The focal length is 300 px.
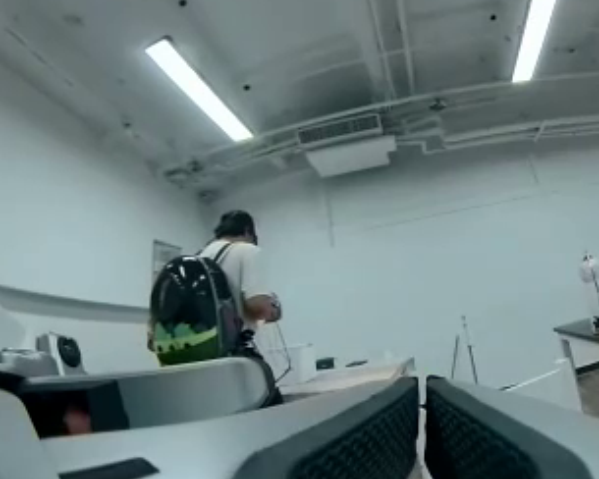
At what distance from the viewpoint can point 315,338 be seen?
3.371 metres

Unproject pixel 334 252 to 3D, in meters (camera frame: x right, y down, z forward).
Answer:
(0.399, 0.150, 3.487)

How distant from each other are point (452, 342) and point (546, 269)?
1345mm

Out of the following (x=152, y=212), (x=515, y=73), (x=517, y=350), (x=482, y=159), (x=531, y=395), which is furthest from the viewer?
(x=152, y=212)

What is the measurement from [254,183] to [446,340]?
3.129 m

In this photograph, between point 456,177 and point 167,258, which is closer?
point 456,177

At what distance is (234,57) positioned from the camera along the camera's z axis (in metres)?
2.627

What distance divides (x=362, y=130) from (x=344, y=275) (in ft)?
5.273

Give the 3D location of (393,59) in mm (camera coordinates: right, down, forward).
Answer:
(822, -1834, 2611)

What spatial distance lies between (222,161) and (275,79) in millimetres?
1240

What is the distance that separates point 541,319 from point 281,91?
12.166 ft

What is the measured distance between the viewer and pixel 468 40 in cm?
222.6

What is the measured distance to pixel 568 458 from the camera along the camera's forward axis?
0.162 ft

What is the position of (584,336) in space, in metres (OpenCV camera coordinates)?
(1.289, 0.508, 0.923)

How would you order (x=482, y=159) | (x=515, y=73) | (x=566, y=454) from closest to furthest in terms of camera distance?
(x=566, y=454) → (x=515, y=73) → (x=482, y=159)

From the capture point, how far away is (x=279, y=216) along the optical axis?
3894 millimetres

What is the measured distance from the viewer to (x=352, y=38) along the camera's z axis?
2.376 metres

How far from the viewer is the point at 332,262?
3472 mm

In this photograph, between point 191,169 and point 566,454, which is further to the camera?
point 191,169

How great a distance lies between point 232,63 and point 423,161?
233.0 cm

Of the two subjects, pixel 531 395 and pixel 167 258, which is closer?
pixel 531 395

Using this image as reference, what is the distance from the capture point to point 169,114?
10.442ft

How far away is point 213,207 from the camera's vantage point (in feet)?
14.317
